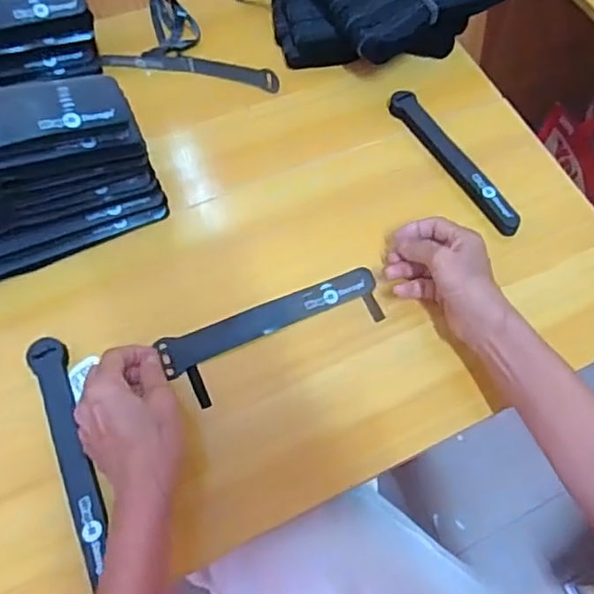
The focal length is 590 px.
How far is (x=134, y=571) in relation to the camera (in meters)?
0.378

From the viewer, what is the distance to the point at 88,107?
51.0cm

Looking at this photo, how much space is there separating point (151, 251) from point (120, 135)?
0.355 feet

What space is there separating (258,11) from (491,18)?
1.571 ft

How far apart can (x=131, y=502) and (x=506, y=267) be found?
38.8 centimetres

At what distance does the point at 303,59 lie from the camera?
0.647 metres

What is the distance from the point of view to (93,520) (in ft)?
1.477

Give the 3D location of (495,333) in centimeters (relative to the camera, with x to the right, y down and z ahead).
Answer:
(15.2, 2.7, 43.8)

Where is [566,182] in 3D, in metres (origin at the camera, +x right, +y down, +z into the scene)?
(0.277, -0.117, 0.572)

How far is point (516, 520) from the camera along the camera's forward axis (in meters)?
0.886

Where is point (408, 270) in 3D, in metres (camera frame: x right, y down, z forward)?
(0.102, -0.025, 0.521)

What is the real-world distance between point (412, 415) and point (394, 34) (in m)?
0.387

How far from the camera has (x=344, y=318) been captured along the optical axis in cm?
53.4

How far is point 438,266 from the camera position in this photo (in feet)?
1.535

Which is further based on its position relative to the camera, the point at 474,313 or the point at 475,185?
the point at 475,185

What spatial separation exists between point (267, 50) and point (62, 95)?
0.823ft

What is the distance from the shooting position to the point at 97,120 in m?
0.508

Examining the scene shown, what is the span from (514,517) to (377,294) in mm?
549

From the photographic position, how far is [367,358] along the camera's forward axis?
53.0 cm
